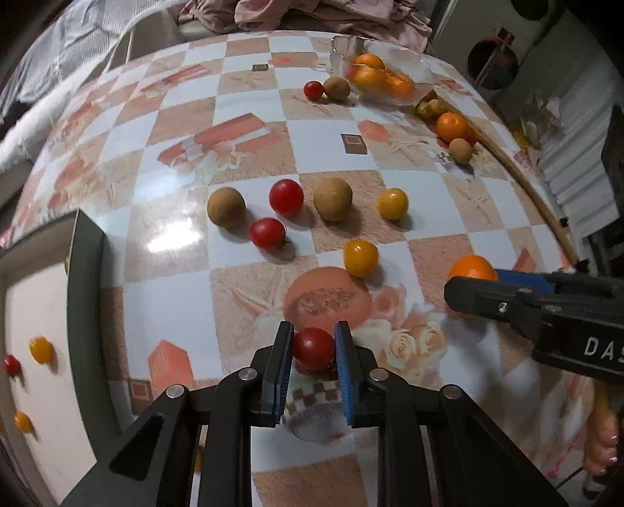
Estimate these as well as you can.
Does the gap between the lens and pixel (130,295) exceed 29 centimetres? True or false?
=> False.
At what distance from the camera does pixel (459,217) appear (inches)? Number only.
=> 6.9
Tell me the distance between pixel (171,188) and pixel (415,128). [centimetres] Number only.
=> 23.8
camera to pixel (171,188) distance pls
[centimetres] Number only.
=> 14.9
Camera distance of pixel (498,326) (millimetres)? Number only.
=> 149
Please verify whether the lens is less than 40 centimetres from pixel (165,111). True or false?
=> True.
